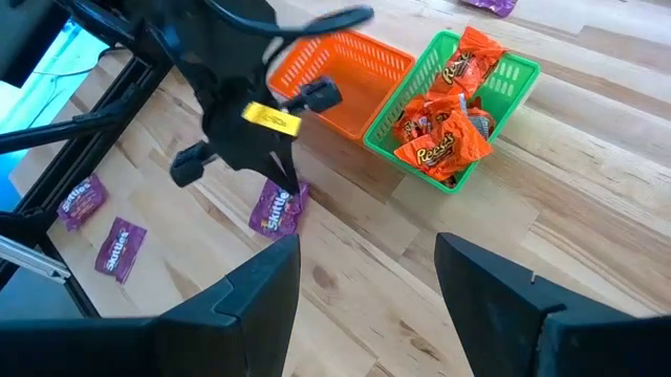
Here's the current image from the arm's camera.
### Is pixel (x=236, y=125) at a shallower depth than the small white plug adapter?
small white plug adapter not found

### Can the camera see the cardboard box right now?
no

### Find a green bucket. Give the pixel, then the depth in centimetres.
(x=524, y=72), 33.5 centimeters

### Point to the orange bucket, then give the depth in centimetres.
(x=346, y=72), 46.0 centimeters

